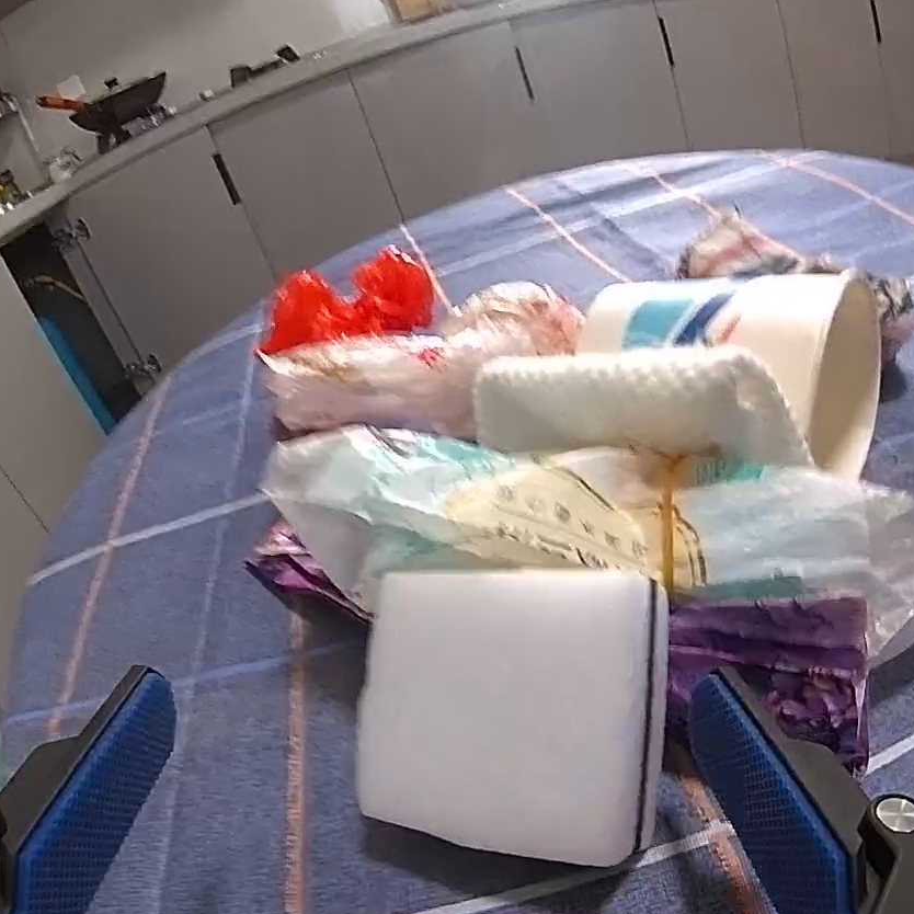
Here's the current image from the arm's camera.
- Toward the purple wrapper near (780,648): must the red bag near (343,312) shift left or right in the frame?
= right
- To bring the rolled white cloth near (638,407) to the purple wrapper near (780,648), is the motion to the right or to the left in the image?
= right
- Is the white sponge block near (517,713) located up or down from the rolled white cloth near (638,407), as seen in the picture?
= down
- Is the rolled white cloth near (638,407) less than 0.01 m wide? Answer yes or no.
= no
- For the purple wrapper near (780,648) to reach the red bag near (343,312), which depth direction relative to the camera is needed: farther or closer?
= farther
- in the frame, does the red bag near (343,312) sit left or right of the white sponge block near (517,713)?
= left
